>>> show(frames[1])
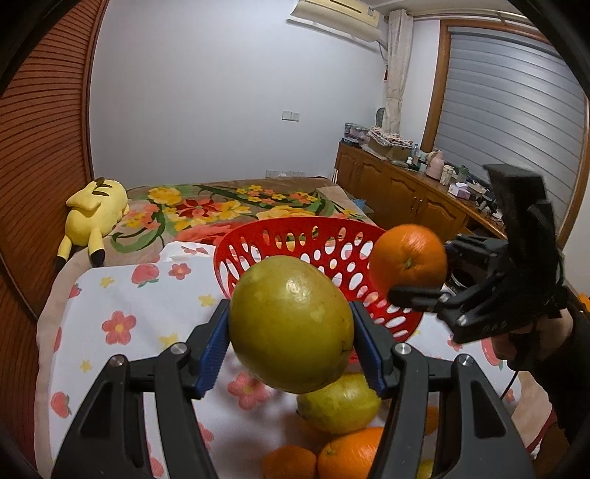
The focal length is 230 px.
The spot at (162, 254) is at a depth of 1.9 feet.
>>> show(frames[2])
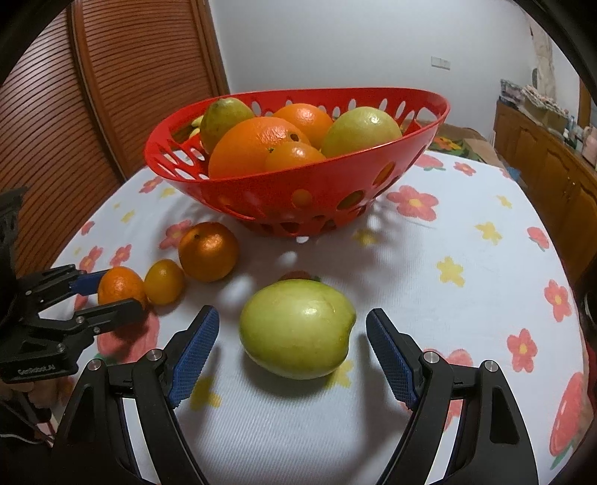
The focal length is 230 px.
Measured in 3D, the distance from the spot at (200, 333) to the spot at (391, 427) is 0.4 feet.
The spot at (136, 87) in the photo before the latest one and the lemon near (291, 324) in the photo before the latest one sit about 6.9 feet from each other.
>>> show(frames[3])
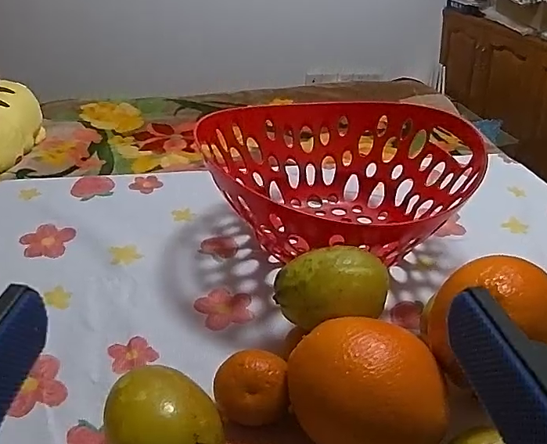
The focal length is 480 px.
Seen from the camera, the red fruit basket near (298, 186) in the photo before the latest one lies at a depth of 0.3 feet.
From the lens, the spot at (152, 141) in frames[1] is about 5.0 feet away.
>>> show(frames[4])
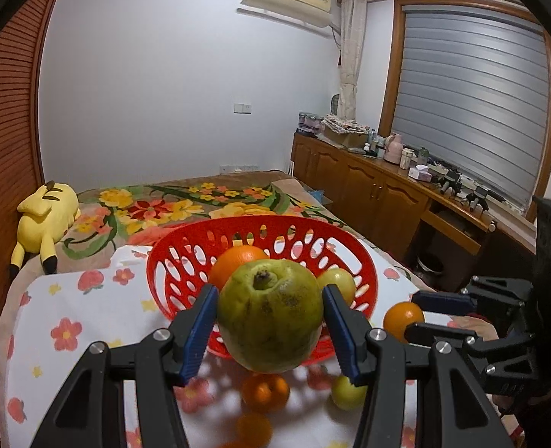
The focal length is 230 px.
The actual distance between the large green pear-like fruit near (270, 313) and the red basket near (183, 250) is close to 0.7 feet.
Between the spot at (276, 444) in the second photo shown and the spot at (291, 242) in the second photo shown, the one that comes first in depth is the spot at (276, 444) in the second photo shown.
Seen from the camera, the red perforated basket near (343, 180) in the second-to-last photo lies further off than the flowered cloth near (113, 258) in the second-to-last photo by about 0.3 feet.
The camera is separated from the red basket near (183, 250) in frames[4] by 0.9 feet.
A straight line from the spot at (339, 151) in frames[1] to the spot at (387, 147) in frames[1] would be 2.2 feet long.
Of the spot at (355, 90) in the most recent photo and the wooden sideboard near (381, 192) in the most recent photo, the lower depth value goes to the wooden sideboard near (381, 192) in the most recent photo.
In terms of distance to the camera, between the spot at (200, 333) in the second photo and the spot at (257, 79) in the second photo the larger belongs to the spot at (257, 79) in the second photo.
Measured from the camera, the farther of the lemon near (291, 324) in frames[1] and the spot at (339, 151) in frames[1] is the spot at (339, 151) in frames[1].
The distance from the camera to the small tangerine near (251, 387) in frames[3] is 0.8 feet.
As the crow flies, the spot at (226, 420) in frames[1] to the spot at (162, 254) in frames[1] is 1.8 feet.
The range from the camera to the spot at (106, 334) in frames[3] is 1.1 feet.
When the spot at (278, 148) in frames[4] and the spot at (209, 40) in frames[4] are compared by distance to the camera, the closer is the spot at (209, 40) in frames[4].
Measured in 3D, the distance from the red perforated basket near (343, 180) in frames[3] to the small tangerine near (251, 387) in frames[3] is 0.9 feet.
